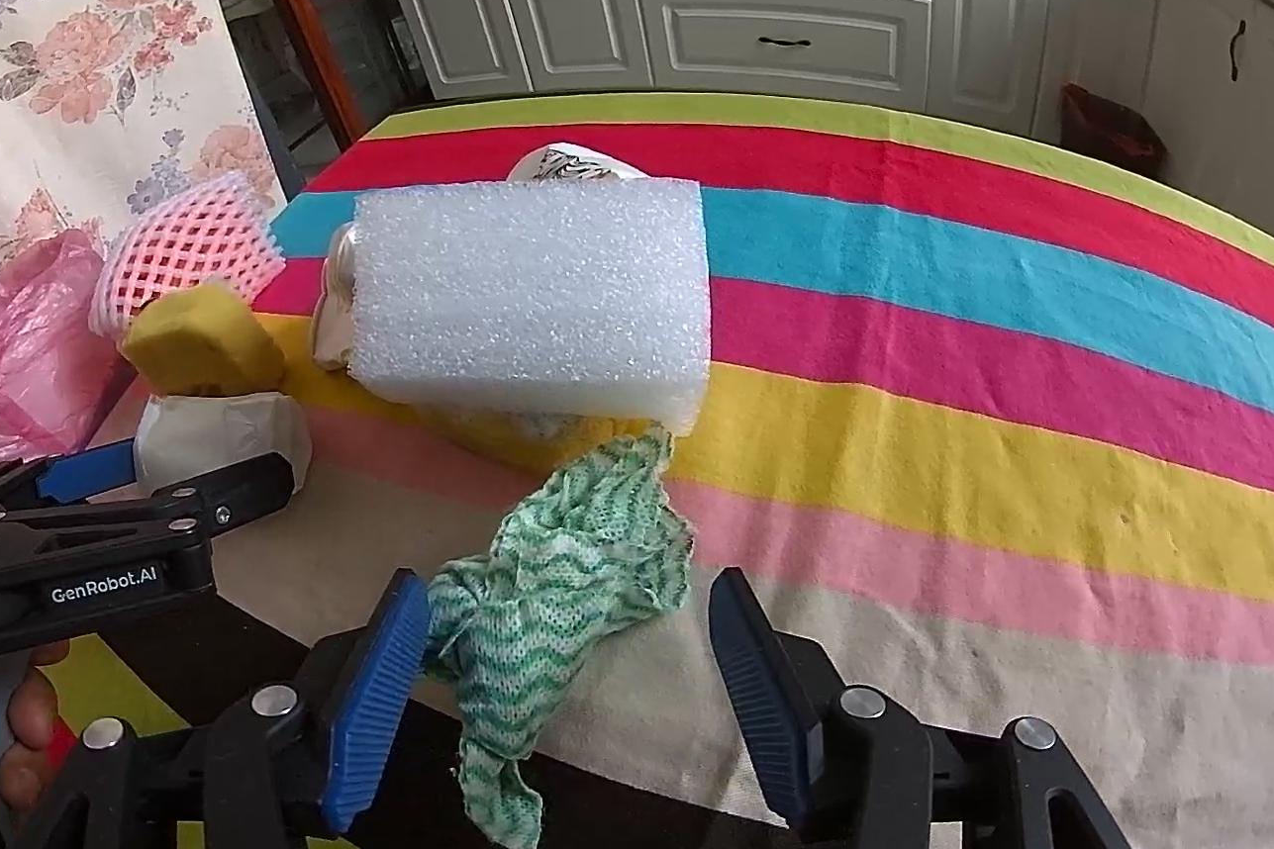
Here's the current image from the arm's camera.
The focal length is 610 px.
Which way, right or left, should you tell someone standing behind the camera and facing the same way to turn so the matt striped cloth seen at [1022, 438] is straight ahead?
right

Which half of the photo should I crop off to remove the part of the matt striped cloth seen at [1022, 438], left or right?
right

